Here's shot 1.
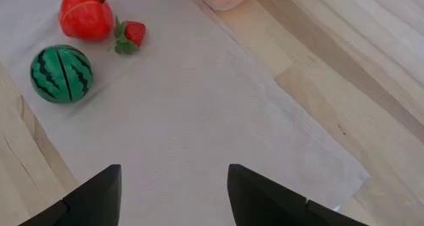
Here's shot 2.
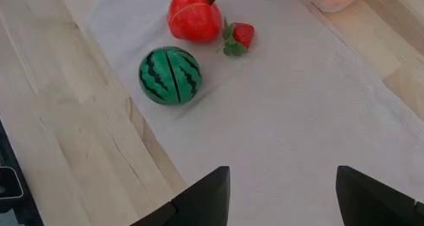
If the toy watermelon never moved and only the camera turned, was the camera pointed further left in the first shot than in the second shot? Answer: no
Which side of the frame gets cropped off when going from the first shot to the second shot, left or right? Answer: right
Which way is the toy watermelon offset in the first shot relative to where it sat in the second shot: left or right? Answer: left
